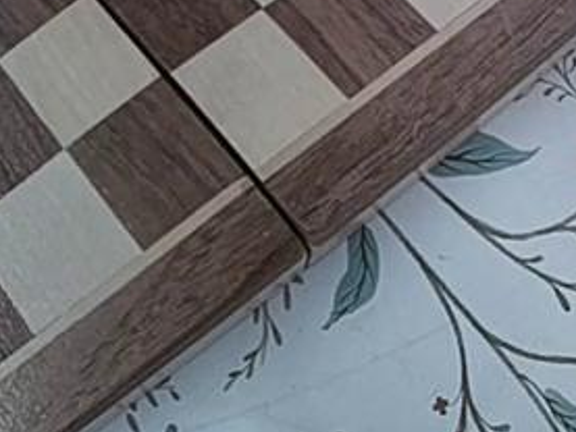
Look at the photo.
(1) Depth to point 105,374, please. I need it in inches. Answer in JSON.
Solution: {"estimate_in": 5.6}
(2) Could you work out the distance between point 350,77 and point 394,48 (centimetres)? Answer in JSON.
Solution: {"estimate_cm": 1.3}
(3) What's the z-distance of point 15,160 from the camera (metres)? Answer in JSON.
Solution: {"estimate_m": 0.153}
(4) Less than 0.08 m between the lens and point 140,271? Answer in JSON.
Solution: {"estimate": false}
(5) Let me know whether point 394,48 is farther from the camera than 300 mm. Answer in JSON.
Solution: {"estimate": false}
